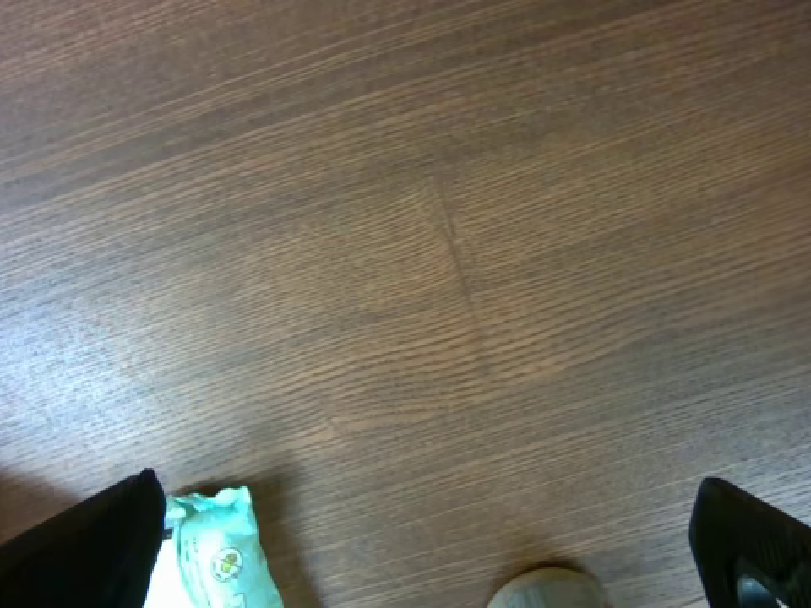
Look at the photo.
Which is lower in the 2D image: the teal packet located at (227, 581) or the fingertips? the teal packet located at (227, 581)
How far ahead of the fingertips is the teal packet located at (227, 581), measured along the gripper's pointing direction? ~3 in
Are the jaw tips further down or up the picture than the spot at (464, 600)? up
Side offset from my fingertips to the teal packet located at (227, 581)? 3 in to the left
